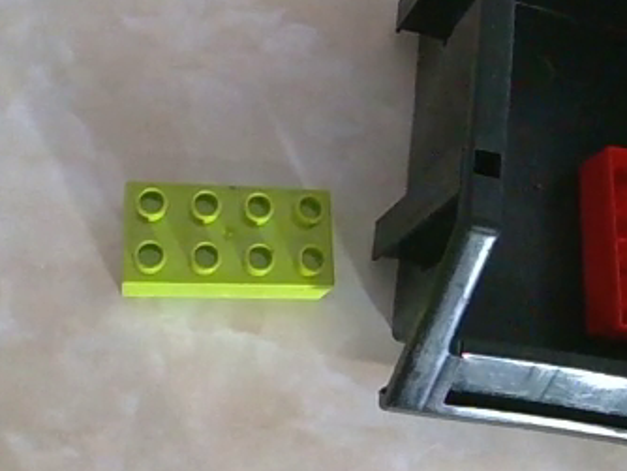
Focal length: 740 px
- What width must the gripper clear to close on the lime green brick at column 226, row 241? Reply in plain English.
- It measures about 0.034 m.
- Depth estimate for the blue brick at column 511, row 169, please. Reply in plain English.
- This image doesn't seem to have a blue brick in it.
